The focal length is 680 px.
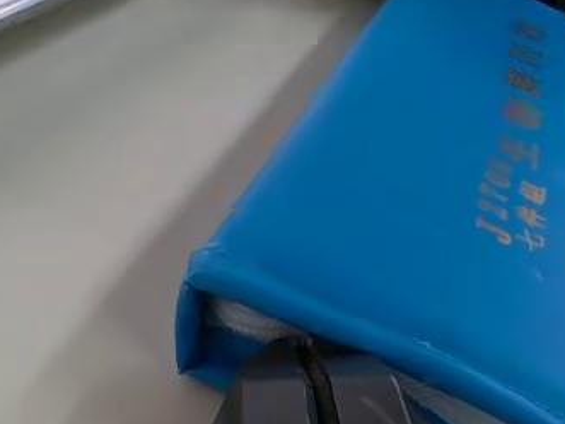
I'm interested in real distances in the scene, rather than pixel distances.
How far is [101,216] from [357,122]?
2.09 inches

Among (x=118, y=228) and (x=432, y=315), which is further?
(x=118, y=228)

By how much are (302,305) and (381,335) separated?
0.011 meters

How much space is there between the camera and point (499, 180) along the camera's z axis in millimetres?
131

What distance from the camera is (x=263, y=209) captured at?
104 millimetres

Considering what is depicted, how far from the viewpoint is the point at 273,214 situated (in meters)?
0.103

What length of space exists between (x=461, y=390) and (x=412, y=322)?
11 millimetres

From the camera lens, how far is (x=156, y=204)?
13.9 centimetres

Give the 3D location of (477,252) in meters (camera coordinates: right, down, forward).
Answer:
(0.031, 0.007, 0.111)

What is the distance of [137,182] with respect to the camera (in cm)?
14.2

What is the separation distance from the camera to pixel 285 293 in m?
0.091

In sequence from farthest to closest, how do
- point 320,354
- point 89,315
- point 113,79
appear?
1. point 113,79
2. point 89,315
3. point 320,354

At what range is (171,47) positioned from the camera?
187mm

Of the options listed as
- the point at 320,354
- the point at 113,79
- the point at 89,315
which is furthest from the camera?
the point at 113,79

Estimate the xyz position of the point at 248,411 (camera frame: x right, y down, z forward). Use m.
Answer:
(-0.004, 0.022, 0.071)

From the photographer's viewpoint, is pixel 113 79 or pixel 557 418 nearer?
pixel 557 418

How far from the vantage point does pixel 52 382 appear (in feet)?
0.333

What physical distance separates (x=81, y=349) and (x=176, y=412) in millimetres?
19

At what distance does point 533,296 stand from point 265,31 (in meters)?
0.131

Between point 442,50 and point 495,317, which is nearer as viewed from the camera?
point 495,317

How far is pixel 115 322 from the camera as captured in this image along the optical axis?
113 mm

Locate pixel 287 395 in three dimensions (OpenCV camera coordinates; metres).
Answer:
(0.001, 0.021, 0.074)
